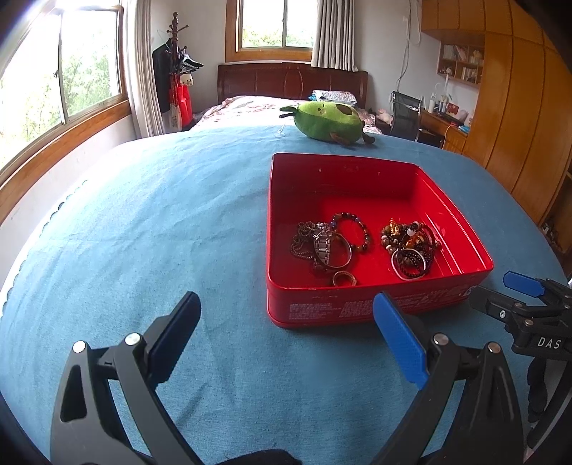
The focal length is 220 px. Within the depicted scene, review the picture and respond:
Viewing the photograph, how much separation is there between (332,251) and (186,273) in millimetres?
173

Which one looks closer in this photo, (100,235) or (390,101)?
(100,235)

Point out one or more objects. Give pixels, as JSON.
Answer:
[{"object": "side window", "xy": [60, 89]}]

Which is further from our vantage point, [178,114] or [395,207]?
[178,114]

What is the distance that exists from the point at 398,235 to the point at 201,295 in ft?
0.84

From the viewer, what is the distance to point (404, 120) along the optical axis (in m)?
1.91

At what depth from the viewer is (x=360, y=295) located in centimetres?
15.6

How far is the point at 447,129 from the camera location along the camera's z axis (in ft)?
5.52

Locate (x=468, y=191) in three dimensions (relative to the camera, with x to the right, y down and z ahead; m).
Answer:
(0.468, -0.113, 0.415)

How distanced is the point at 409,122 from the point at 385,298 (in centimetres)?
246.4

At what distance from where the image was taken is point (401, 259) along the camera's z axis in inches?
9.71

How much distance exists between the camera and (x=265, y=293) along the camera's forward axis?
0.22 meters

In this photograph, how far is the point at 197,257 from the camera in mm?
247

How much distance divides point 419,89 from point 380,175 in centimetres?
305.0

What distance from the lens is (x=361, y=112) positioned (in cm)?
209.6

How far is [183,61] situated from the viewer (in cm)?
141.4

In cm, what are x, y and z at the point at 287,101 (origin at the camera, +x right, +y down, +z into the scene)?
(0.7, -143.4, 204.7)

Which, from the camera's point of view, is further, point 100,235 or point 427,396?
point 100,235
